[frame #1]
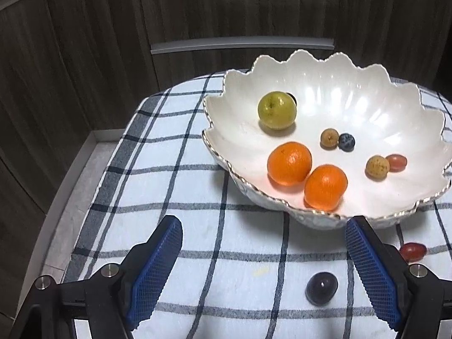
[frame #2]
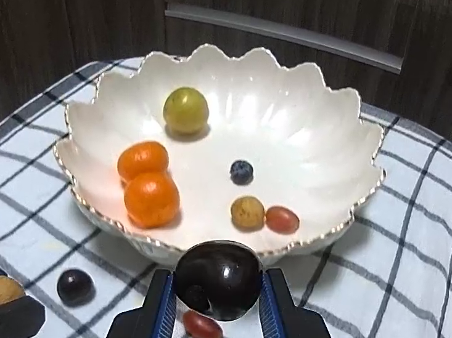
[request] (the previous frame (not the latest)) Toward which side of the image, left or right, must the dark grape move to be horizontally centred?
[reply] left
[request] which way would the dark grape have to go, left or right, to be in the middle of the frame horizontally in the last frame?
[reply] right
